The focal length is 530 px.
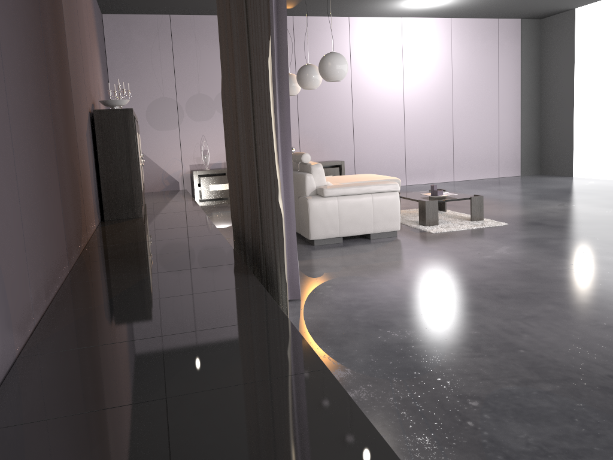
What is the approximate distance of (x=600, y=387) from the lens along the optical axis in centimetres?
207

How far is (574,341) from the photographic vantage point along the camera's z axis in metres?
2.52

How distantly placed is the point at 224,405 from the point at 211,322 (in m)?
0.70

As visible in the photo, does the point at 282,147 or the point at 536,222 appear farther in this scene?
the point at 536,222

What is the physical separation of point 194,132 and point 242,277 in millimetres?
6170

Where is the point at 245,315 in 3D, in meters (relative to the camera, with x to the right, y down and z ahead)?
(-0.25, 0.47, 2.22)

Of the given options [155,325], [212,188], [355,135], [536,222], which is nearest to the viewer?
[155,325]

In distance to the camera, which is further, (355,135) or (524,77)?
(524,77)

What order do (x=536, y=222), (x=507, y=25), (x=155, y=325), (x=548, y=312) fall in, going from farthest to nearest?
1. (x=507, y=25)
2. (x=536, y=222)
3. (x=548, y=312)
4. (x=155, y=325)

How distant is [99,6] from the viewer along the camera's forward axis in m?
7.61

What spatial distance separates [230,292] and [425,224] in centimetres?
341

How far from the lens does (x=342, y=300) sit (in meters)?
3.31

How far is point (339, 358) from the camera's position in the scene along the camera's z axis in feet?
8.07

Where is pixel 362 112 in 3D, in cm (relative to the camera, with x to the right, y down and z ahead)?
(99, -161, 940)

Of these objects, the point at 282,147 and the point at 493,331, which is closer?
the point at 493,331

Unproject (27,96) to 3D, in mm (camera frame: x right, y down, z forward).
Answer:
(-1298, -501, 2469)

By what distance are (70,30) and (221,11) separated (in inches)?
47.6

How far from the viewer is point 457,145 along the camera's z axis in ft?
32.8

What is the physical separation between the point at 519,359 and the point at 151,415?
1645mm

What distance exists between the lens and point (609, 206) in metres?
6.32

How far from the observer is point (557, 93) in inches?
394

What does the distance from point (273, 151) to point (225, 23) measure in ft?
5.55

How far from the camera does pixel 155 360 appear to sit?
1805 millimetres
